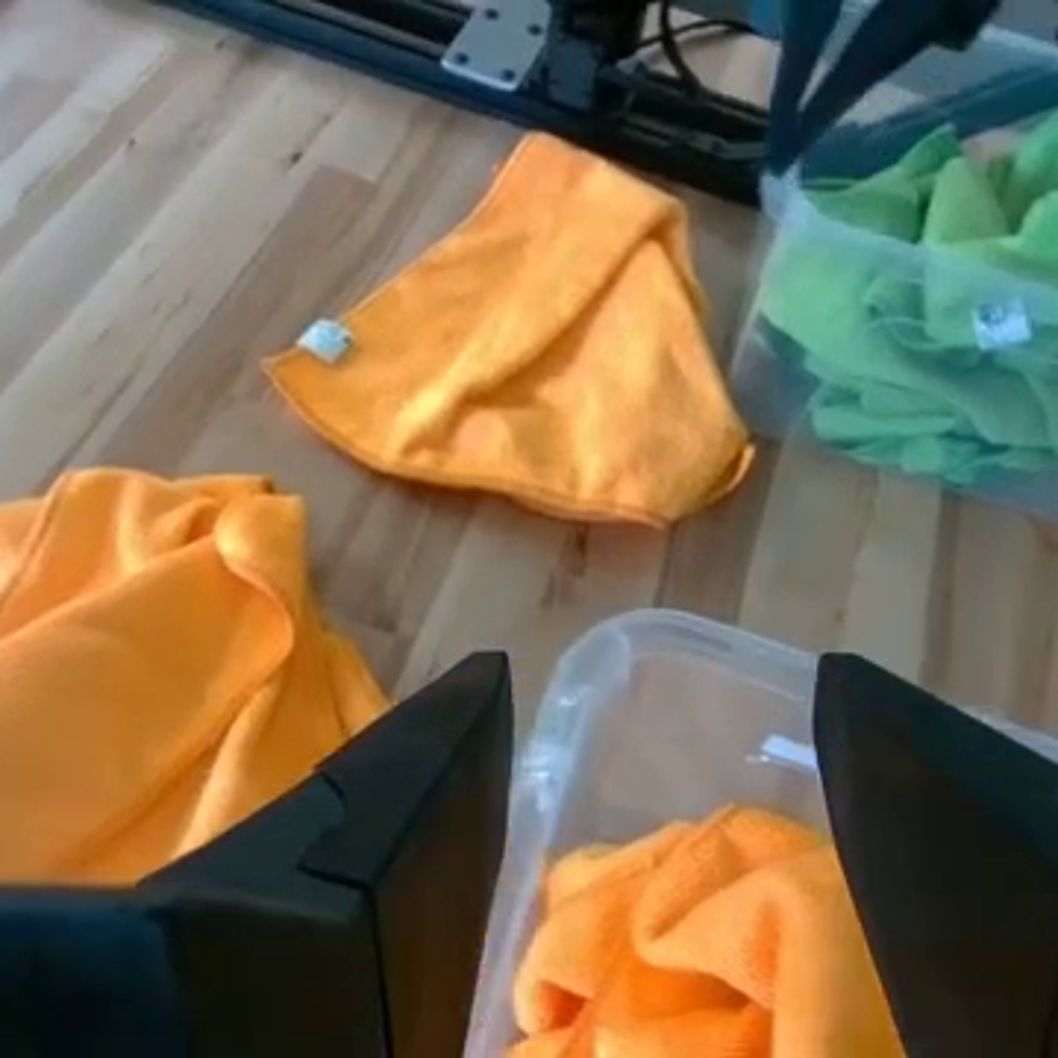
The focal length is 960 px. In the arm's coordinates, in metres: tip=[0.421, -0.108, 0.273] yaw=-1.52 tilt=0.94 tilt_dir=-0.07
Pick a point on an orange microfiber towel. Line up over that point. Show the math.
Orange microfiber towel: at (69, 680)
Going straight down, the gripper lands at: (489, 1016)
Offset right in the picture ≈ -0.156 m
Offset up in the picture ≈ 0.095 m
Picture right, in the arm's axes = (cos(yaw), sin(yaw)) = (cos(-1.52), sin(-1.52)) = (0.051, -0.999)
Picture up, in the arm's axes = (-sin(yaw), cos(yaw)) = (0.999, 0.051)
Move = offset right × picture right + offset up × picture up = -0.156 × (0.051, -0.999) + 0.095 × (0.999, 0.051) = (0.087, 0.161) m
Target = tip + move = (0.421, -0.108) + (0.087, 0.161) = (0.508, 0.053) m
Distance to move = √(0.087² + 0.161²) = 0.183 m
Lined up already (within 0.02 m)? 0.183 ≥ 0.02, so no
